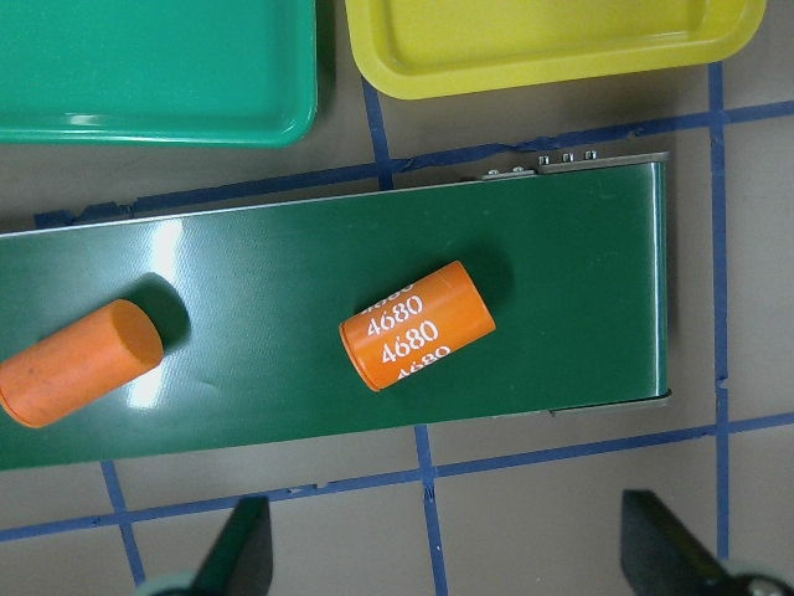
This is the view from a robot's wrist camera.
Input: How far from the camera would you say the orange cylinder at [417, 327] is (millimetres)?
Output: 329mm.
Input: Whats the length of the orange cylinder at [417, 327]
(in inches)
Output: 3.3in.
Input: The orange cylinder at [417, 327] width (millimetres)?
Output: 46mm.
